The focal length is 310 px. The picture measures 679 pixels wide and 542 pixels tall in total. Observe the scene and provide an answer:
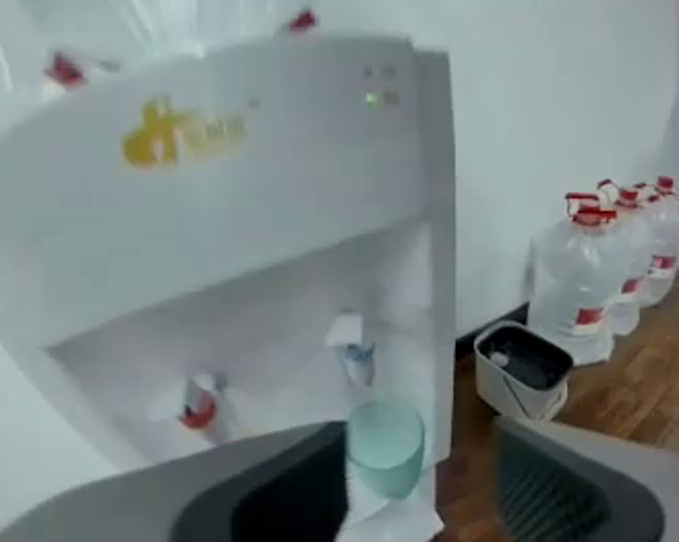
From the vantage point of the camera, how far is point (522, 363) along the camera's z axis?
0.844m

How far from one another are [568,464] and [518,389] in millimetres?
860

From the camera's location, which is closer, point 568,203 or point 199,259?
point 199,259

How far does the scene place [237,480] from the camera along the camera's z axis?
71 millimetres

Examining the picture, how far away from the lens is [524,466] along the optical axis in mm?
80

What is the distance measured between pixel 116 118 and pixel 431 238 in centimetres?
19.1

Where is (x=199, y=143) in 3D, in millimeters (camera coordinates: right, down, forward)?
(-61, -54, 126)

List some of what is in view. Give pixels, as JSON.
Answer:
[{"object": "red tap", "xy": [201, 404]}, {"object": "blue tap", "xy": [355, 356]}, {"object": "pale green cup", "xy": [386, 452]}]

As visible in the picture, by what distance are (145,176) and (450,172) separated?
0.173m

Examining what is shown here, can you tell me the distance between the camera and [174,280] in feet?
0.483

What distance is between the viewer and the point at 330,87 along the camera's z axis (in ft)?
0.448

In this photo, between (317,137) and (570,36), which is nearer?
(317,137)

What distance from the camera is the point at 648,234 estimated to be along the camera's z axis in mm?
769

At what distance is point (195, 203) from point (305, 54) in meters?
0.083

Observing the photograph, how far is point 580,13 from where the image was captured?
60.8cm

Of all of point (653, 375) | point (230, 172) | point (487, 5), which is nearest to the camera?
point (230, 172)

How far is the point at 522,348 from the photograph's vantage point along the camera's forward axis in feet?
2.850

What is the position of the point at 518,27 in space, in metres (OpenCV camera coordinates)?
(0.435, -0.624, 0.592)
